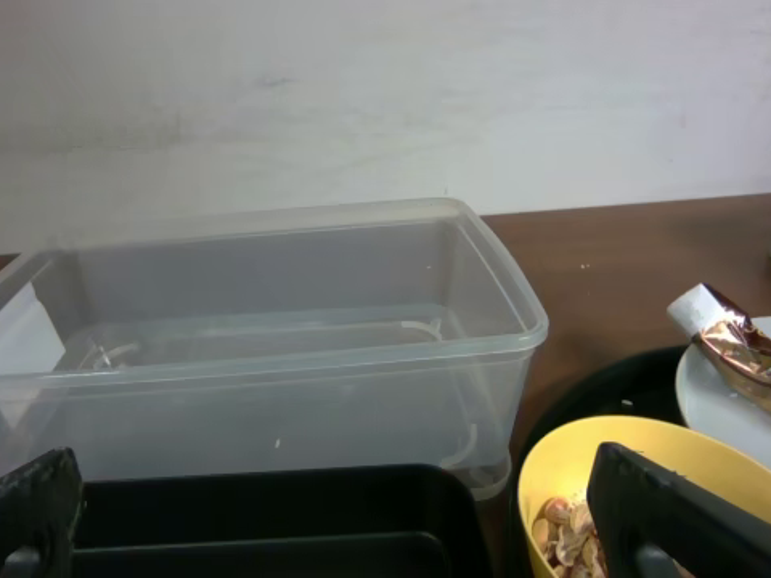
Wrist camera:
<question>How much left-right adjustment before the fingers are lined up with the yellow bowl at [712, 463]?</question>
<answer>0.174 m to the right to line up with the yellow bowl.</answer>
<question>Give me the side offset to the wrapper, measured from the fingertips.</question>
<answer>About 0.239 m to the right.</answer>
<question>How far in front of the end effector tip, along its axis, is the yellow bowl?</question>
<answer>Roughly 0.110 m.</answer>
<question>From the fingertips, how far forward (along the gripper axis) is the wrapper?</question>
<answer>About 0.169 m.</answer>
